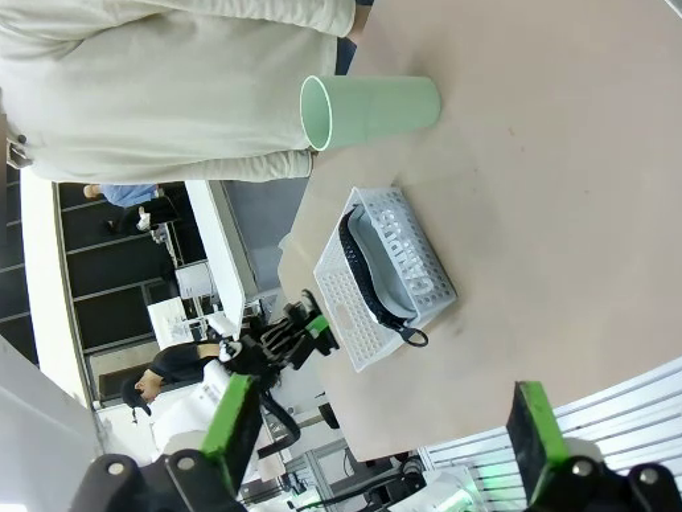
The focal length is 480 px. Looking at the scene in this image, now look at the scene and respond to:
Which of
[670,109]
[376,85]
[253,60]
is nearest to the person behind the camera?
[670,109]

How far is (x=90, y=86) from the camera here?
25.46 inches

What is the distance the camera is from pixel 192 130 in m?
0.761

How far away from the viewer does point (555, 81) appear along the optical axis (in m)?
0.399

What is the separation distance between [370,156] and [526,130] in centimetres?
30.4

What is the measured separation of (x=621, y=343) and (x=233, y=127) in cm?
65.9

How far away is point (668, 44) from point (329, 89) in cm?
31.8

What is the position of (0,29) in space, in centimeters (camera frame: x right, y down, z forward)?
(-51.6, -33.7, 54.0)

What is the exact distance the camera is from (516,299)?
517mm

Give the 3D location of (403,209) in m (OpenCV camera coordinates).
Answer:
(0.083, -0.061, 0.635)

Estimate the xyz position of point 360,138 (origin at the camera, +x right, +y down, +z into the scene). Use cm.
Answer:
(2.0, -12.4, 50.0)

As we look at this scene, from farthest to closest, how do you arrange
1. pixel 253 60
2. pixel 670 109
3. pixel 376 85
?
pixel 253 60 → pixel 376 85 → pixel 670 109

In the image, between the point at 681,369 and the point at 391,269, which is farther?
the point at 391,269

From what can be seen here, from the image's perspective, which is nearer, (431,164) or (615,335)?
(615,335)

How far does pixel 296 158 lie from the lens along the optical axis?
950 mm

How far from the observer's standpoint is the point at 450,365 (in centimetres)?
66.3

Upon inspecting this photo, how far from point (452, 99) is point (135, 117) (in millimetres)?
496

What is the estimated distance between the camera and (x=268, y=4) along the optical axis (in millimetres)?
645

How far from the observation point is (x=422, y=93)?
523 mm

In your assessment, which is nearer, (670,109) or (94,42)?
(670,109)

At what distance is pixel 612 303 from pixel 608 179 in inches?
4.57

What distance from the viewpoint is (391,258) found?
594 millimetres

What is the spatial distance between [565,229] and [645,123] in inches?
5.27
